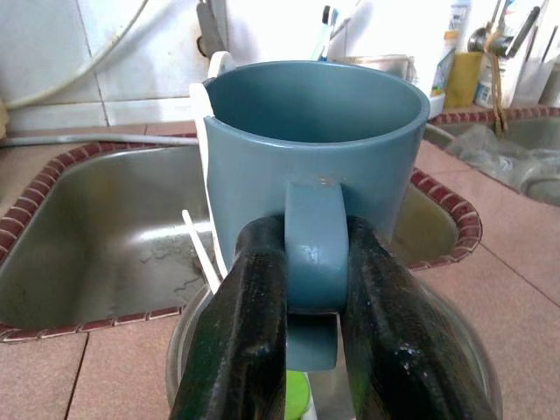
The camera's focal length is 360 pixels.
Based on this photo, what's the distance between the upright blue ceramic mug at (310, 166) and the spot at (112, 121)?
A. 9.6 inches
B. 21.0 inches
B
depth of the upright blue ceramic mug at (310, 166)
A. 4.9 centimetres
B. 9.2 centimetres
B
